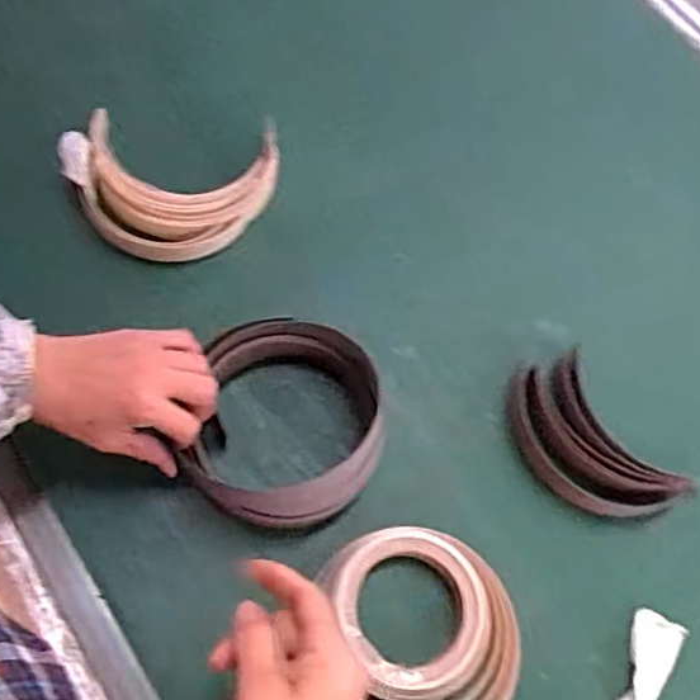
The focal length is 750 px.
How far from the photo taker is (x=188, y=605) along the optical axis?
0.525m

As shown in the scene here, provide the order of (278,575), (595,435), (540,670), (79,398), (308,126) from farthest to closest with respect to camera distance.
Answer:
(308,126) > (595,435) > (540,670) > (79,398) > (278,575)

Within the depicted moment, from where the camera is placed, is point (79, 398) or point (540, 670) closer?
point (79, 398)

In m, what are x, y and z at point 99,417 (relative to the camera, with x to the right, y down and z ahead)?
(-0.157, 0.043, 0.472)

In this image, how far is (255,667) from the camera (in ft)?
1.200

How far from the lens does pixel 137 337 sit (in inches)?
19.44

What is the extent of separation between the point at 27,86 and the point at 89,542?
518 mm

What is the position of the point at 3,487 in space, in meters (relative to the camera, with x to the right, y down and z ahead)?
(-0.244, 0.097, 0.531)

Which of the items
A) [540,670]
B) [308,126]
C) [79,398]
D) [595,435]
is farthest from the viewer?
[308,126]

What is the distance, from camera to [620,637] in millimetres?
537

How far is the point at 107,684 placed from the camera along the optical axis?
48.7 cm

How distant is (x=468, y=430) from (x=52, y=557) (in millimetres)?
320

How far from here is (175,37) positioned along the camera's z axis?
0.940 metres

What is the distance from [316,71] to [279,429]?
1.949 feet

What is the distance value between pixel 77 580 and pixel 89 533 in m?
0.033

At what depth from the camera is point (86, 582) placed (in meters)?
0.519

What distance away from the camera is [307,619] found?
37.7 cm

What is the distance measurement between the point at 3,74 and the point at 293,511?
54.8 cm

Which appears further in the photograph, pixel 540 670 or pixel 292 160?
pixel 292 160

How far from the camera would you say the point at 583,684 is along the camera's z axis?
20.57 inches

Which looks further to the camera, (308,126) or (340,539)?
(308,126)

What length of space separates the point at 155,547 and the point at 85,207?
0.281m

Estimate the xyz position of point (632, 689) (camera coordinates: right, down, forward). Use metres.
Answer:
(0.197, 0.236, 0.523)
